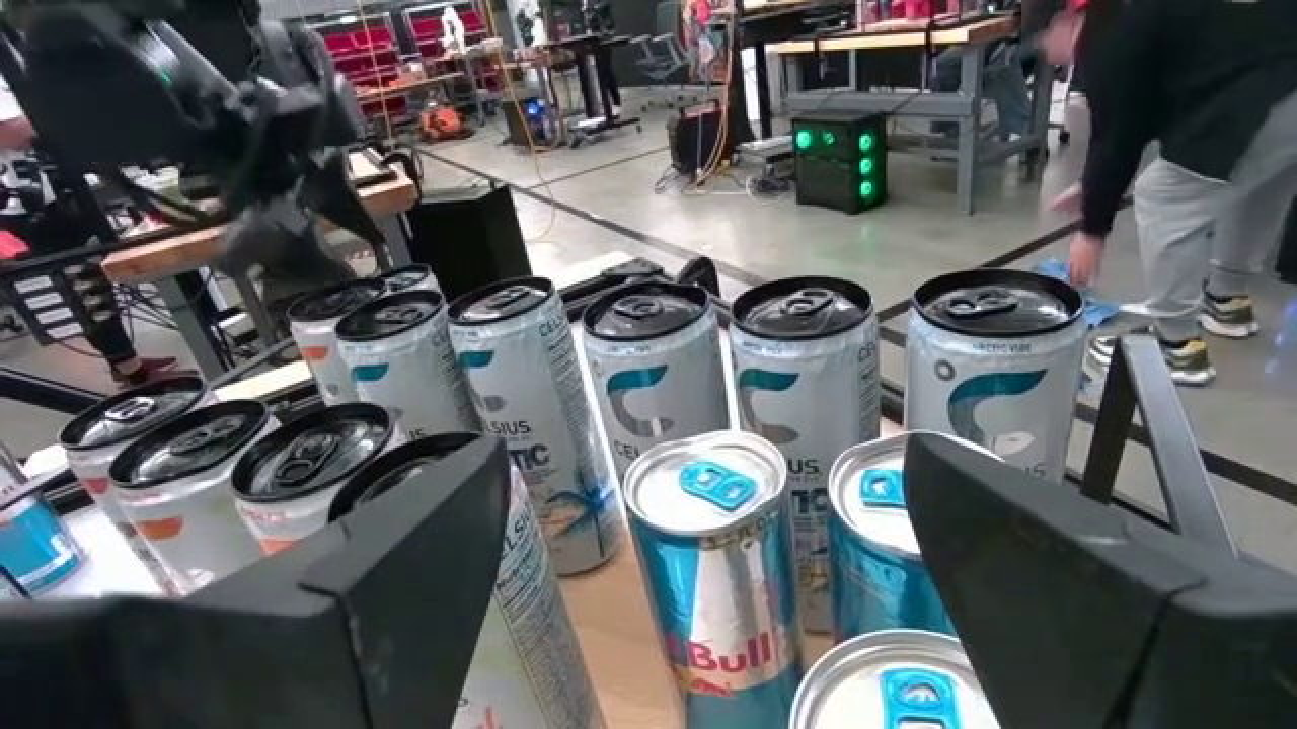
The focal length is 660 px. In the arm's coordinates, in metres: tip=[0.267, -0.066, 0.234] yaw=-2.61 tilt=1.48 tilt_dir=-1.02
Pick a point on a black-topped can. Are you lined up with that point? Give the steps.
Black-topped can: pixel (998, 325)
Where the gripper would land, going straight down: (735, 607)
Gap right in the picture ≈ 0.098 m
Gap up in the picture ≈ 0.105 m
Picture right, in the arm's axes = (cos(yaw), sin(yaw)) = (cos(-2.61), sin(-2.61)) = (-0.862, -0.507)
Picture up, in the arm's axes = (-sin(yaw), cos(yaw)) = (0.507, -0.862)
Move = gap right * picture right + gap up * picture up = 0.098 * (-0.862, -0.507) + 0.105 * (0.507, -0.862) = (-0.031, -0.140) m
Target = tip + move = (0.267, -0.066) + (-0.031, -0.140) = (0.236, -0.206) m
Distance to move = sqrt((-0.031)^2 + (-0.140)^2) = 0.143 m
Lined up (within 0.02 m)? 0.143 >= 0.02, so no
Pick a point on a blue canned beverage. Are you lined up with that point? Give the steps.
Blue canned beverage: pixel (894, 679)
Where the gripper would land, going straight down: (735, 607)
Gap right in the picture ≈ 0.030 m
Gap up in the picture ≈ 0.003 m
Picture right, in the arm's axes = (cos(yaw), sin(yaw)) = (cos(-2.61), sin(-2.61)) = (-0.862, -0.507)
Picture up, in the arm's axes = (-sin(yaw), cos(yaw)) = (0.507, -0.862)
Move = gap right * picture right + gap up * picture up = 0.030 * (-0.862, -0.507) + 0.003 * (0.507, -0.862) = (-0.024, -0.018) m
Target = tip + move = (0.267, -0.066) + (-0.024, -0.018) = (0.243, -0.084) m
Distance to move = sqrt((-0.024)^2 + (-0.018)^2) = 0.030 m
Lined up (within 0.02 m)? 0.030 >= 0.02, so no
